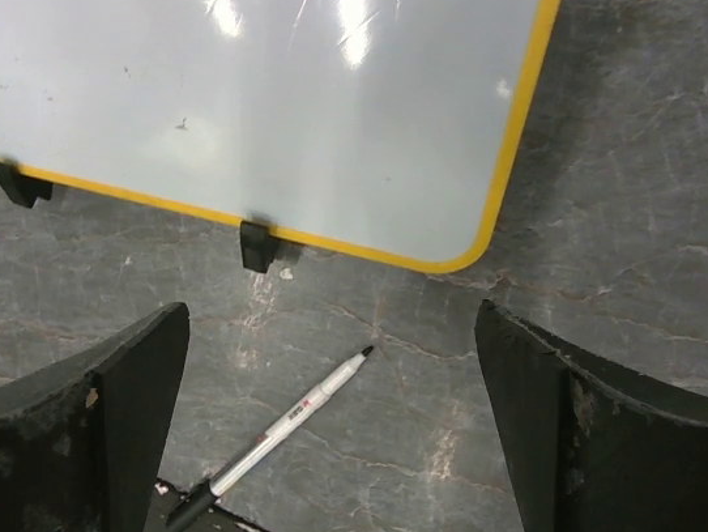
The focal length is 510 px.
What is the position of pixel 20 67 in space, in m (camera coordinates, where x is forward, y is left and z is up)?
(0.226, 0.154, 0.091)

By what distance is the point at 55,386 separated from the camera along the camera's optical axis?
8.8 centimetres

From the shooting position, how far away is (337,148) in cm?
20.2

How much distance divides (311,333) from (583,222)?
0.147m

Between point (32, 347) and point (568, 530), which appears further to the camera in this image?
point (32, 347)

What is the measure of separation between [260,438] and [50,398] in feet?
0.724

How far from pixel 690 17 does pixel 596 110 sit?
2.05 inches

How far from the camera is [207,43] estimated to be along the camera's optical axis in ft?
0.623

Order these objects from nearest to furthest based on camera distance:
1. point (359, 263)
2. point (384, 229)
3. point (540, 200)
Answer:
point (384, 229) → point (540, 200) → point (359, 263)

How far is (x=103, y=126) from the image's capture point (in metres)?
0.232

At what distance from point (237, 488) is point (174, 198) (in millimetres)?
175

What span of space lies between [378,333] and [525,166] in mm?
111

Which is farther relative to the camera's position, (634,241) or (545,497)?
(634,241)

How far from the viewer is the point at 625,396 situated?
0.083m

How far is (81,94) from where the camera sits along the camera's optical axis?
0.224 m

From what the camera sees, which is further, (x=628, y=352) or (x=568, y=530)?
(x=628, y=352)

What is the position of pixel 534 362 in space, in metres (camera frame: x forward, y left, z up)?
(0.110, -0.038, -0.020)

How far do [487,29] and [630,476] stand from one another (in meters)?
0.132

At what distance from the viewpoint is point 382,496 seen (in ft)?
0.929

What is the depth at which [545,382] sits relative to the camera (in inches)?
4.12

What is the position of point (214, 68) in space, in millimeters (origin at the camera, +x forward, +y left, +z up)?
(196, 54, 77)

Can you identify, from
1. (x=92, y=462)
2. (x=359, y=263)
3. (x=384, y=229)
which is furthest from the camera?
(x=359, y=263)

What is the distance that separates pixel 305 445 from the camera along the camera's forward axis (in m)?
0.289
